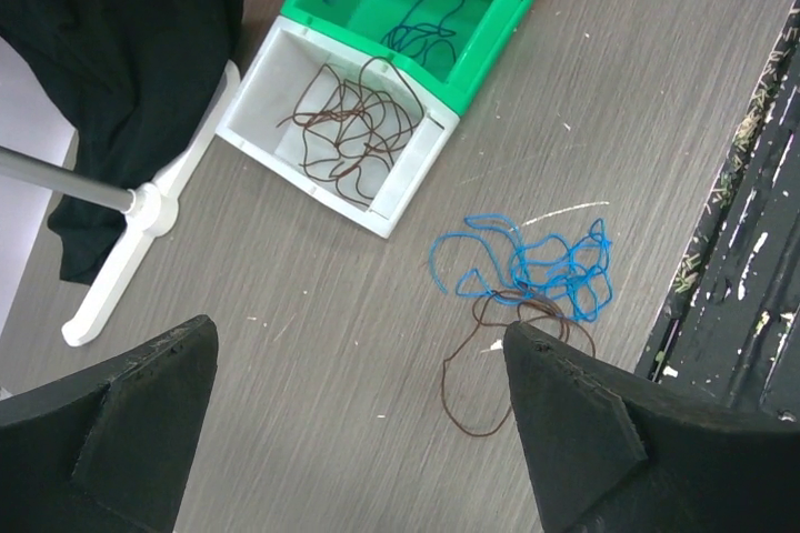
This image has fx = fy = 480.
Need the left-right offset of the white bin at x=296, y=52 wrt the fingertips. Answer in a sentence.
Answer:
Laterally, the white bin at x=296, y=52 lies away from the gripper tips by 0.06 meters to the left.
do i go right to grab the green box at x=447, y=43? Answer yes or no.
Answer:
Yes.
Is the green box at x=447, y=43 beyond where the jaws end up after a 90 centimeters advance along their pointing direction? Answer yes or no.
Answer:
No.
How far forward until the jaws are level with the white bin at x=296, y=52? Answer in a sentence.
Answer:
Along where the gripper points, the separation between its tips and the white bin at x=296, y=52 is 0.36 meters.
